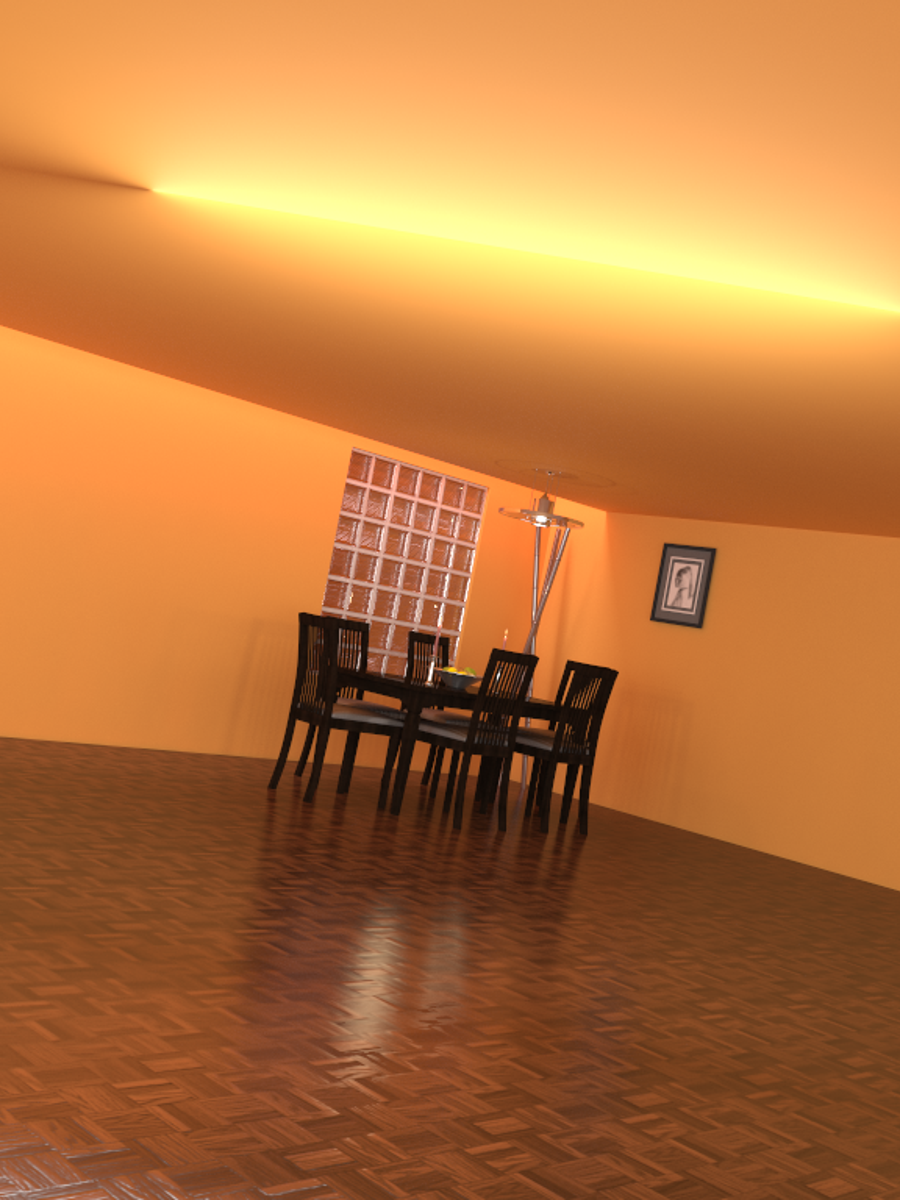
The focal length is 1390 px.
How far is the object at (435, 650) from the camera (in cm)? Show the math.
Endpoints: (439, 623), (431, 684)
Actual span: about 28.5 cm
Span in pixels = sqrt((439 - 431)^2 + (684 - 623)^2) = 62 px
Distance = focal length * actual span / span in pixels = 1390 * 28.5 / 62 = 639.0 cm
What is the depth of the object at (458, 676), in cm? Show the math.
Endpoints: (429, 673), (481, 677)
Actual span: about 25.3 cm
Span in pixels = sqrt((481 - 429)^2 + (677 - 673)^2) = 52 px
Distance = focal length * actual span / span in pixels = 1390 * 25.3 / 52 = 676.3 cm
